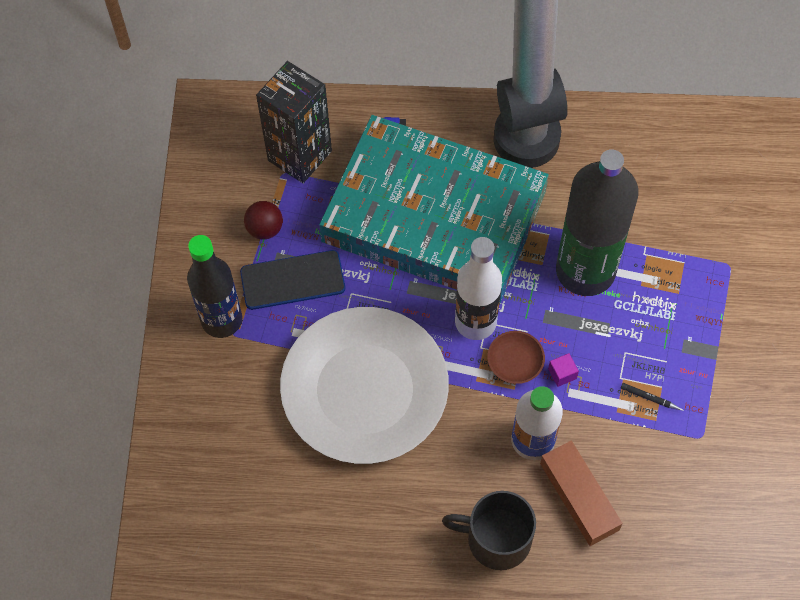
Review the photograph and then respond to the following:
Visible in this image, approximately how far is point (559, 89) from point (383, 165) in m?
0.277

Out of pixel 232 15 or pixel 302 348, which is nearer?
pixel 302 348

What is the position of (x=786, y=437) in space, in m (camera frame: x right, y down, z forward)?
(0.532, 0.189, 2.012)

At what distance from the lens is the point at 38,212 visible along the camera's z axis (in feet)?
10.487

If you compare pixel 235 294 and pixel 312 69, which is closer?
pixel 235 294

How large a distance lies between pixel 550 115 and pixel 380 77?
50.88 inches

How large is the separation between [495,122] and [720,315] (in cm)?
44.0

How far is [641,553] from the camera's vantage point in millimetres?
1945

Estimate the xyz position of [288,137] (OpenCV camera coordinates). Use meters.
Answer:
(-0.159, -0.232, 2.085)

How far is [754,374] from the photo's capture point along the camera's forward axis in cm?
205.2

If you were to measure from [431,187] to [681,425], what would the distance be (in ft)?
1.612

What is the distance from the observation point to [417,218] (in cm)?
209.8

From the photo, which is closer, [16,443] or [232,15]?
[16,443]

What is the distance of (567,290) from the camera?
6.918 feet

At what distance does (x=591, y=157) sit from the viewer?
220.3 centimetres

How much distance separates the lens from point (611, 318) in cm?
208.9

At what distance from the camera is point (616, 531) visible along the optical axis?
1.953m
